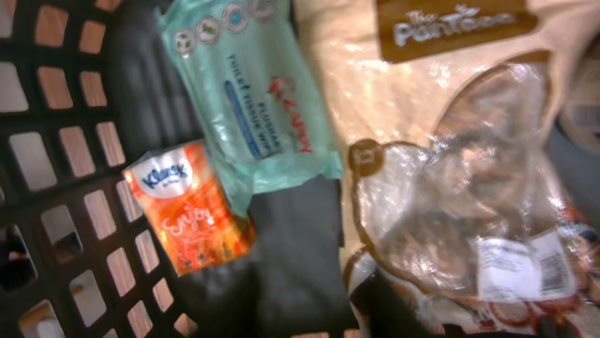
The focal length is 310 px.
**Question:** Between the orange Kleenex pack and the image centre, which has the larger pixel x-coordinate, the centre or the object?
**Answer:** the centre

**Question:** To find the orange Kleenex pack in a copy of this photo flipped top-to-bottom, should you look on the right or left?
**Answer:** left

